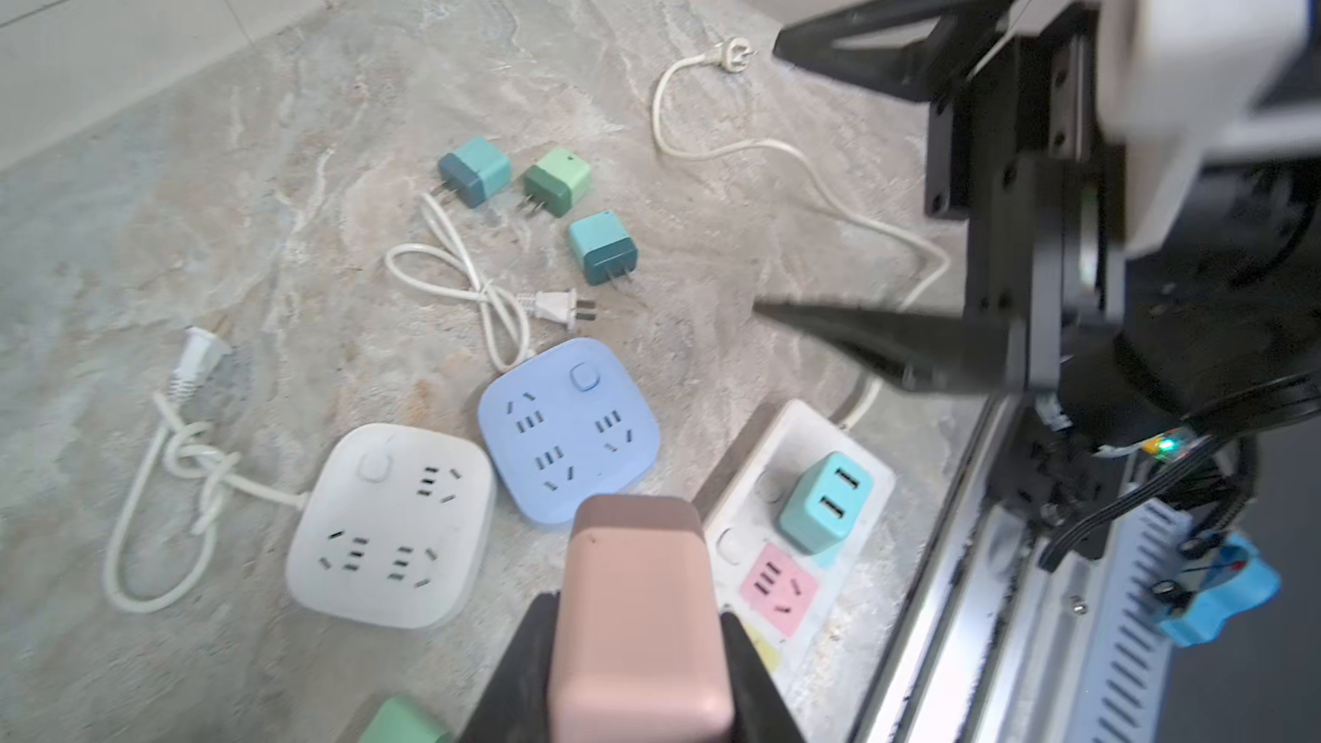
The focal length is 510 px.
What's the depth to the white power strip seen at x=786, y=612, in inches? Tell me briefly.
Around 11.0 inches.
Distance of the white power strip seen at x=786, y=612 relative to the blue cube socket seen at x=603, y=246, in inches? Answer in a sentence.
I'd say 10.0 inches.
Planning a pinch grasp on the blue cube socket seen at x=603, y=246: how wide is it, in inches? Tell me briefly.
Roughly 1.7 inches.
